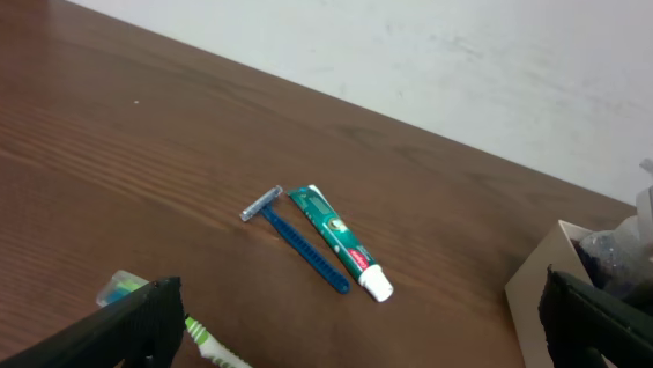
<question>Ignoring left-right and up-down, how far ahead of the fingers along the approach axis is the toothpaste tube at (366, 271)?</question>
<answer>About 164 mm.</answer>
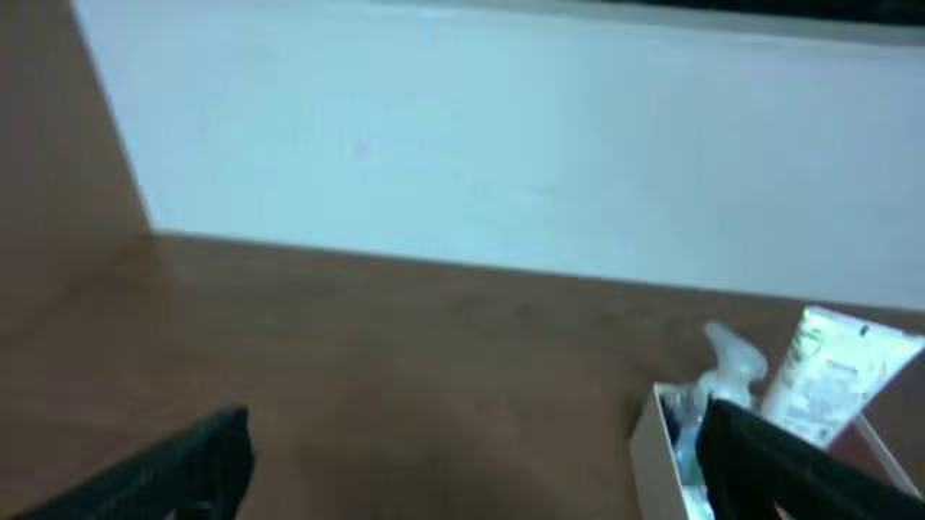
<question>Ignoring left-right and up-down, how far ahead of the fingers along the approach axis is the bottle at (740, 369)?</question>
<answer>About 223 mm.</answer>
